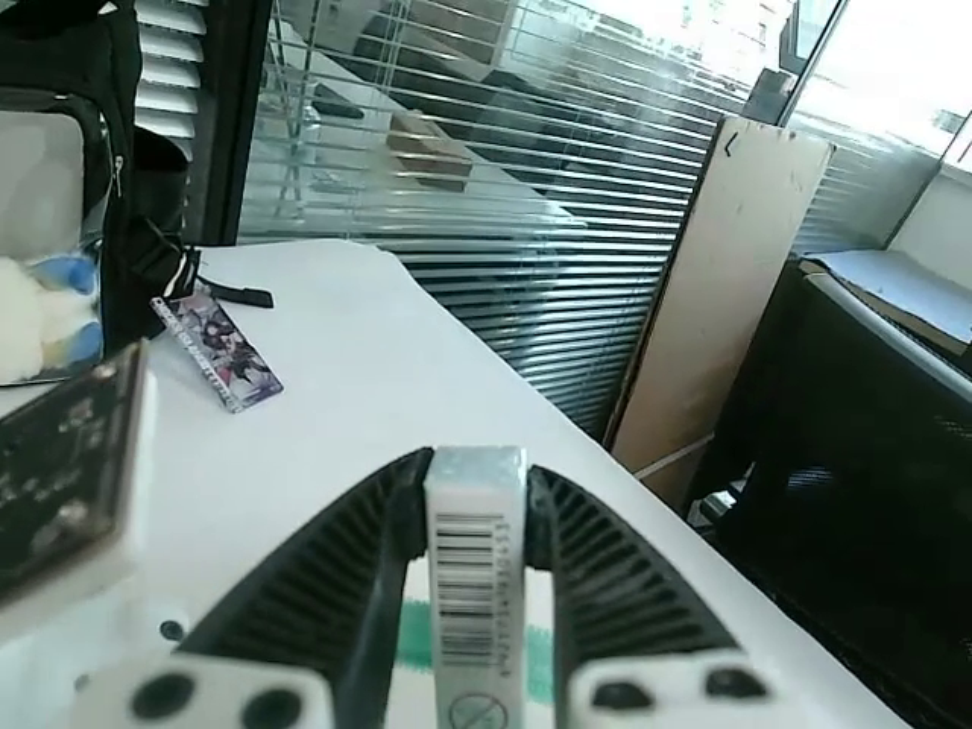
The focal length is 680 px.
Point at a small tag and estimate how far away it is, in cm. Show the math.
Position in the image: (220, 354)
Edges: (183, 297), (257, 403)
Size in pixels = √((257 − 183)² + (403 − 297)²) = 129 px
Actual size ≈ 9.5 cm
Distance = focal length × actual size / size in pixels = 680 × 9.5 / 129 = 50.1 cm
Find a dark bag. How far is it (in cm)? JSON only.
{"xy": [69, 137], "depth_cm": 38.0}
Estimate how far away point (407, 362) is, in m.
0.61
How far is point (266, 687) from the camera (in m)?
0.08
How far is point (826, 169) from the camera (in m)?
1.41
